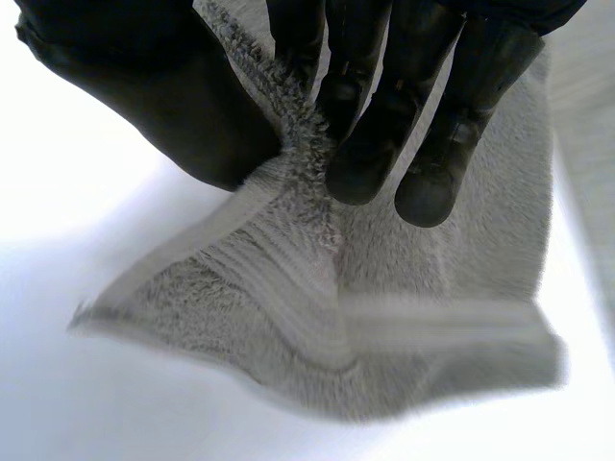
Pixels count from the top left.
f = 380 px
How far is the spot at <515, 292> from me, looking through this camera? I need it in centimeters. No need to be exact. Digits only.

39

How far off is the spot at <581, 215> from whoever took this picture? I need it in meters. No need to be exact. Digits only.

0.53

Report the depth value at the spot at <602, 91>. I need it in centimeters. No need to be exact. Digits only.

52

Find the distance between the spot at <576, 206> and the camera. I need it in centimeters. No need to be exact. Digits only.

53

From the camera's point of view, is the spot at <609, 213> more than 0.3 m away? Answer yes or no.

Yes

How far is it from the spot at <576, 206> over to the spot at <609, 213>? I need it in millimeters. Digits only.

40

